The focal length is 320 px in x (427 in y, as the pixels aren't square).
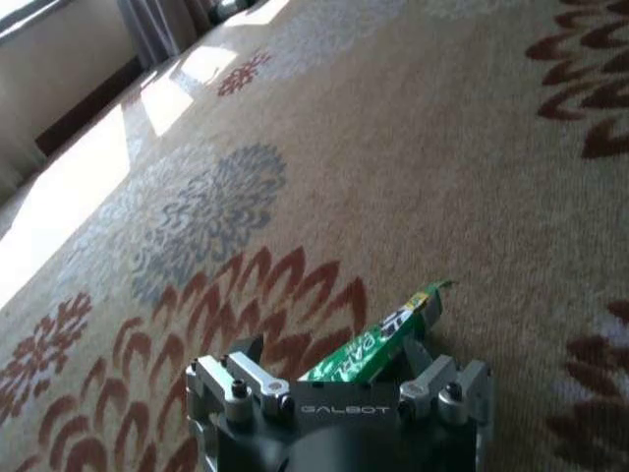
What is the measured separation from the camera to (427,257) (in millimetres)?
336

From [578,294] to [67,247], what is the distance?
1052 millimetres

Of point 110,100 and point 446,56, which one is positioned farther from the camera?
point 110,100

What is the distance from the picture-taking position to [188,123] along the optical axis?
100.8cm

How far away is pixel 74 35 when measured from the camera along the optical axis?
6.470 ft

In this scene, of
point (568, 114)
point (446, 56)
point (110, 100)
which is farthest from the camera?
point (110, 100)

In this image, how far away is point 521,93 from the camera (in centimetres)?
41.8

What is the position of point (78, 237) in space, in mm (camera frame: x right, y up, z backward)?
(-638, 8, -840)

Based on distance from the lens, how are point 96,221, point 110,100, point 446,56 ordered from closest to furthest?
point 446,56 < point 96,221 < point 110,100

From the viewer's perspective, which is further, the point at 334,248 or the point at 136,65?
the point at 136,65

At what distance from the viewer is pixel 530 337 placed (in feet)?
0.824

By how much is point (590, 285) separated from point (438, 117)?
271 mm

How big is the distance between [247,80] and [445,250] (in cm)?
84.4

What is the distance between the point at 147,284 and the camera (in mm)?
548

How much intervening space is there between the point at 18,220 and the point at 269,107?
1.183m

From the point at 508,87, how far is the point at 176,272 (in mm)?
547

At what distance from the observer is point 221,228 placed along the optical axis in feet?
1.801

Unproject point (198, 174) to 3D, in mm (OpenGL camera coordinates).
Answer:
(-278, 116, -734)

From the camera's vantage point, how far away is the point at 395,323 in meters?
0.248

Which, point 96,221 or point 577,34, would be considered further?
point 96,221

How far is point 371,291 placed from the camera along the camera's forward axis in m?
0.341

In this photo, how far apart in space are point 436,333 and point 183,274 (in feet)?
1.312

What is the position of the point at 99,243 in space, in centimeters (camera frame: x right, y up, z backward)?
(-51.9, -0.3, -75.0)
